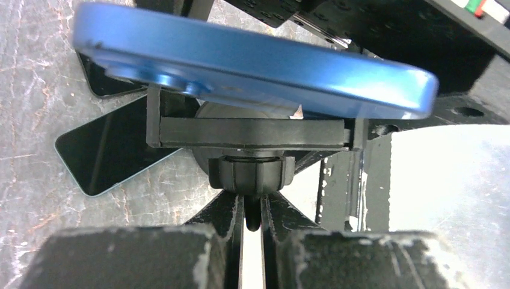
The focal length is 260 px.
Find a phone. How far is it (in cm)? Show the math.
Pixel: (105, 152)
Edge pixels: (100, 117), (132, 176)
Size in pixels = √((132 - 100)² + (176 - 117)²) = 67 px
Real size ≈ 6.9 cm
Depth = focal length · real size / size in pixels = 260 · 6.9 / 67 = 26.8 cm
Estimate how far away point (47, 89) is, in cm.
26.0
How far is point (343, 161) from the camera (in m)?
0.36
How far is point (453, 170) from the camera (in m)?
0.43
